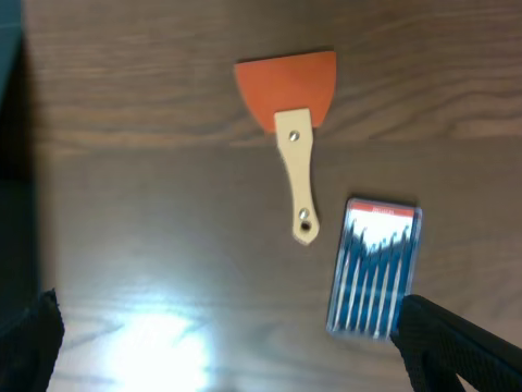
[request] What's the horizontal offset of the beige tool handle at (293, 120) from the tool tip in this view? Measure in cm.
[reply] right by 6.2 centimeters
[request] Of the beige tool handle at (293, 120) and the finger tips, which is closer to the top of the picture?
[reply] the beige tool handle at (293, 120)
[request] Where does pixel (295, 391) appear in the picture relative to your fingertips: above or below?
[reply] below
